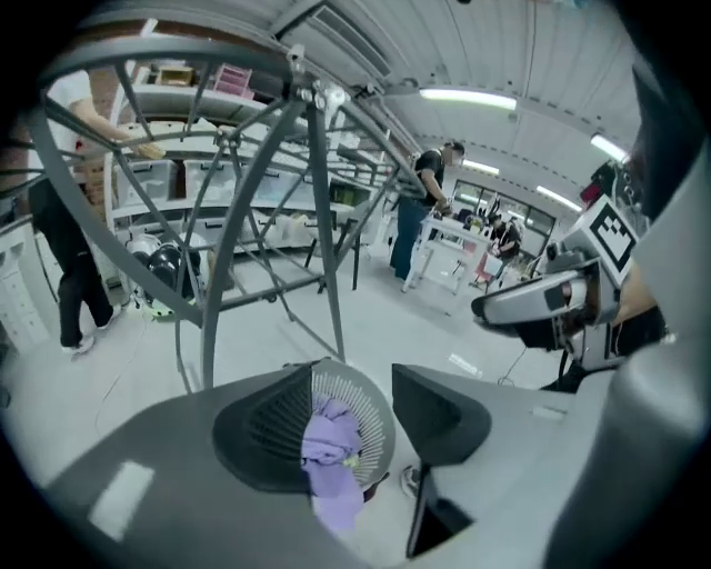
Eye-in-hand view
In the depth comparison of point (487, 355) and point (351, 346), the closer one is point (351, 346).
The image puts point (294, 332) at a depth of 35.9 inches.
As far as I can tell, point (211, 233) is 40.5 inches from the camera.
